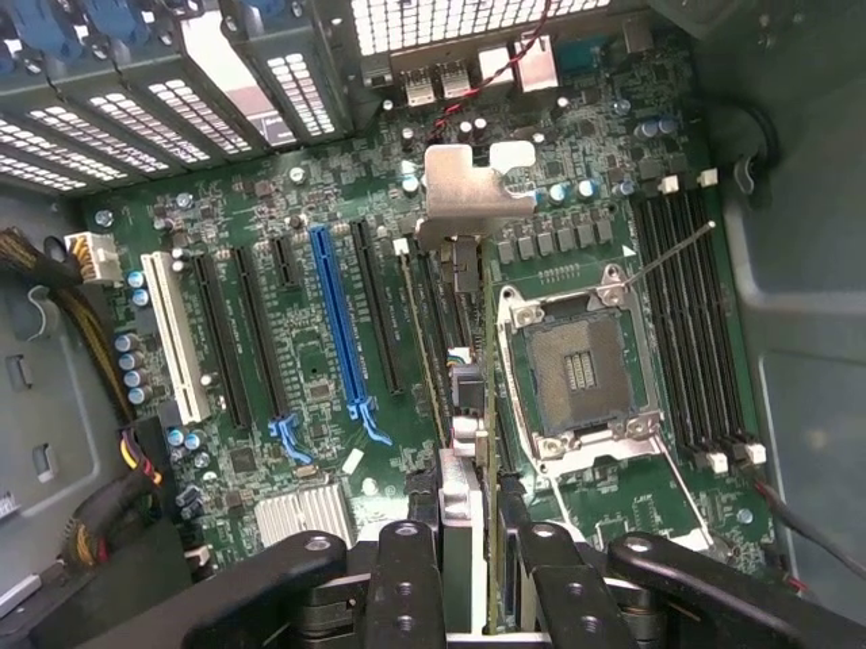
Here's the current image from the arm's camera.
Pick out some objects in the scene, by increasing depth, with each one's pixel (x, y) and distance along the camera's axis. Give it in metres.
black cable bundle: [98, 525], 0.210 m
black cable bundle: [793, 521], 0.244 m
black cable bundle: [762, 164], 0.246 m
green motherboard: [280, 422], 0.263 m
black cable bundle: [111, 373], 0.263 m

